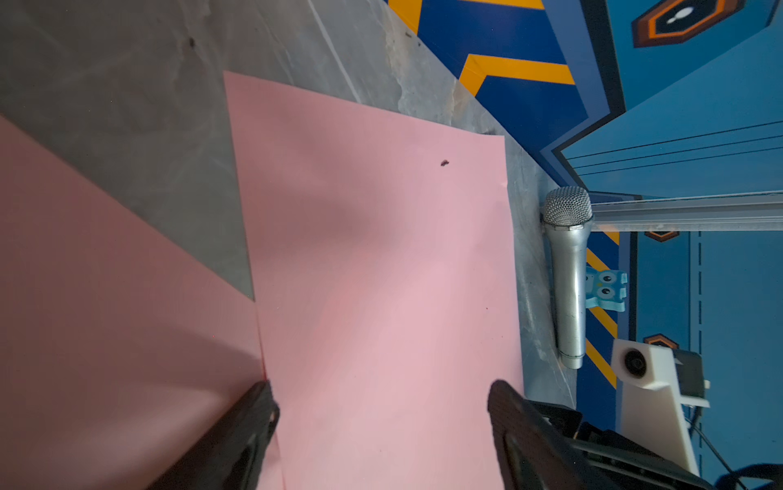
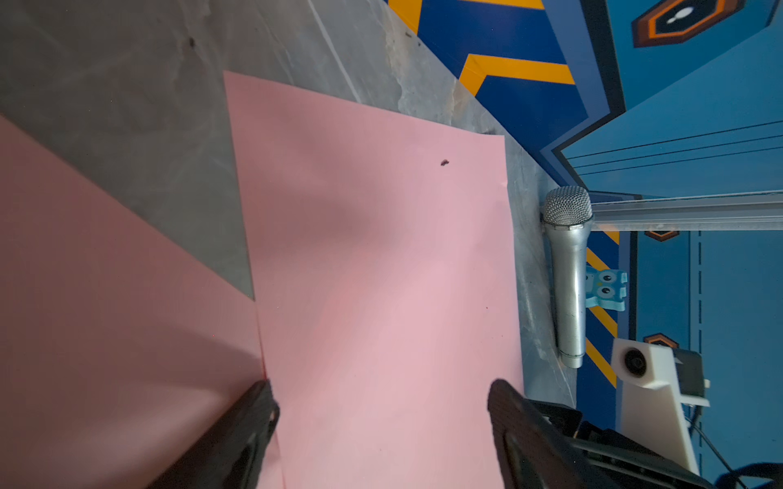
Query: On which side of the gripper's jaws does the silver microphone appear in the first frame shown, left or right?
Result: right
